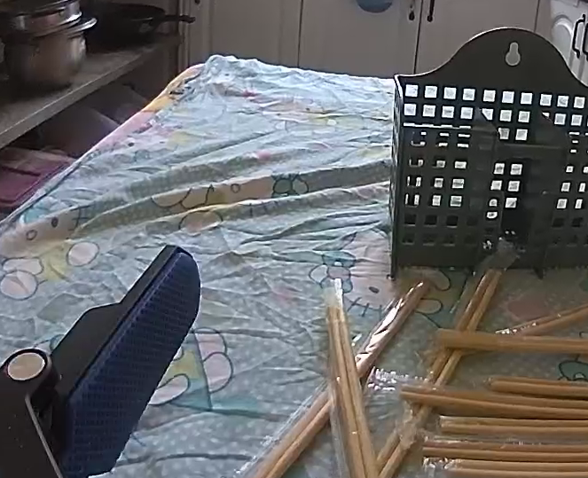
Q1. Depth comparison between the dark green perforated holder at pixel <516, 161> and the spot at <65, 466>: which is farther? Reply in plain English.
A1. Looking at the dark green perforated holder at pixel <516, 161> and the spot at <65, 466>, the one further back is the dark green perforated holder at pixel <516, 161>.

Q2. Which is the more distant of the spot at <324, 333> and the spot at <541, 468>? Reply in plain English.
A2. Given the spot at <324, 333> and the spot at <541, 468>, the farther one from the lens is the spot at <324, 333>.

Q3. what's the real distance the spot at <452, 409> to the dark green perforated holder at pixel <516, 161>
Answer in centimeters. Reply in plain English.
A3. The actual distance between the spot at <452, 409> and the dark green perforated holder at pixel <516, 161> is close to 17.1 cm.

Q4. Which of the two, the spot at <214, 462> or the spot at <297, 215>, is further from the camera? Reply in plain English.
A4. Given the spot at <214, 462> and the spot at <297, 215>, the farther one from the lens is the spot at <297, 215>.

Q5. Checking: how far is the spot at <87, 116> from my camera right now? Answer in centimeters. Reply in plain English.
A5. The spot at <87, 116> appears at a camera distance of 136.6 cm.

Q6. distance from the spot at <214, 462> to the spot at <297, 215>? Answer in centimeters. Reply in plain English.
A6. The 3D distance between the spot at <214, 462> and the spot at <297, 215> comes to 24.3 cm.

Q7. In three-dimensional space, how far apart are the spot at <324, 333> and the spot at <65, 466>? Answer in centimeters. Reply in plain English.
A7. The spot at <324, 333> and the spot at <65, 466> are 25.6 cm apart.

